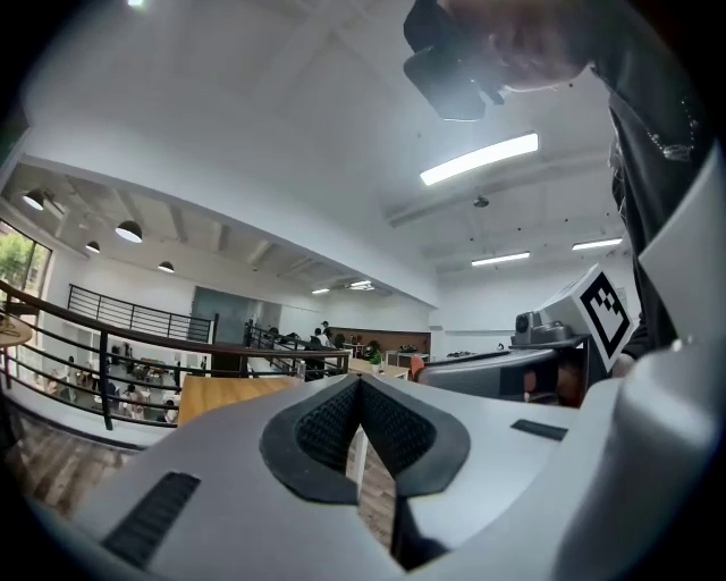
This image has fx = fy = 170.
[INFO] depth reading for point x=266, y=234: 1.45 m
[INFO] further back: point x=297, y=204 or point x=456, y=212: Point x=456, y=212
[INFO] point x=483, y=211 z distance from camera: 2.42 m
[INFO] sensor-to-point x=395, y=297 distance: 5.60 m
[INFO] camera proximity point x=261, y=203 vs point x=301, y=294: Point x=261, y=203
